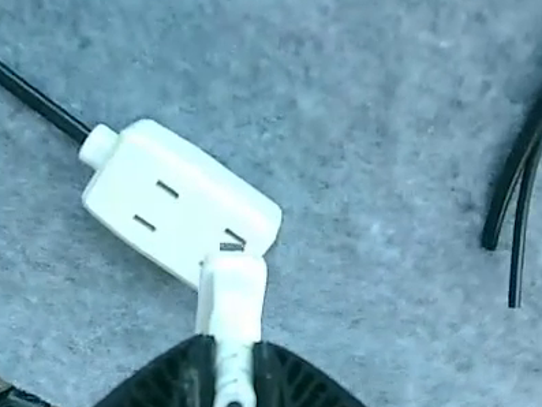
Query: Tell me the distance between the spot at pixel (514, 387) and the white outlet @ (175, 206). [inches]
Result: Approximately 5.1 in.
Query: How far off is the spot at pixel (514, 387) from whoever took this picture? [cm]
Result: Approximately 20.5 cm.
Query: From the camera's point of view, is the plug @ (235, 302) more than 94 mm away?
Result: Yes.
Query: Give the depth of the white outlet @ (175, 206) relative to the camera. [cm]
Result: Approximately 16.6 cm.
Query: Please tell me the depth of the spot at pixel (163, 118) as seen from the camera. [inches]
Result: Approximately 6.9 in.
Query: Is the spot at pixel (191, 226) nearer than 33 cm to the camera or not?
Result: Yes.
